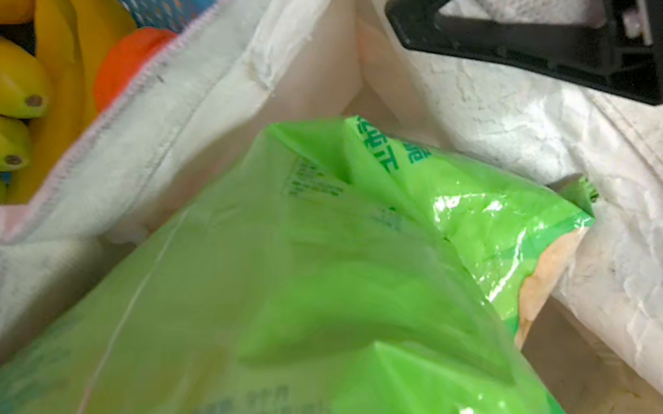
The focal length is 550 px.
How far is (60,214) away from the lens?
126 millimetres

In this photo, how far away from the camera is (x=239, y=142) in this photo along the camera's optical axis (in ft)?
0.56

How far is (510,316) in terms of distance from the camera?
16.6cm

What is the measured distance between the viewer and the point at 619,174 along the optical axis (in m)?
0.15

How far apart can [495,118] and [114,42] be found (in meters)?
0.25

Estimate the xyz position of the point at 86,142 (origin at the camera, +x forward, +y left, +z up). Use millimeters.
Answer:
(120, 46, 12)

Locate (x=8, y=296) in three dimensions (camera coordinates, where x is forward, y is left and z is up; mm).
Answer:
(125, 61, -16)

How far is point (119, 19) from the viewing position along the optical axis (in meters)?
0.34

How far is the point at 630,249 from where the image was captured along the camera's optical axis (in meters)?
0.16

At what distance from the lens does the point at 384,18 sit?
16.7 centimetres

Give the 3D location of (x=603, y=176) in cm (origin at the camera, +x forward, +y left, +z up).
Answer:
(15.9, -8.7, 0.9)

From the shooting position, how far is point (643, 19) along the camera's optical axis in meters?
0.11

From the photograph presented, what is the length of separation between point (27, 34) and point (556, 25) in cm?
34.6

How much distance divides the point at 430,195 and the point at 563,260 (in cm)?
5.1

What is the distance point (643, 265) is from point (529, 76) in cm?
7.0

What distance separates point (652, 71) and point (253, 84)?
0.350 feet

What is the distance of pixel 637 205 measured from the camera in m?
0.15
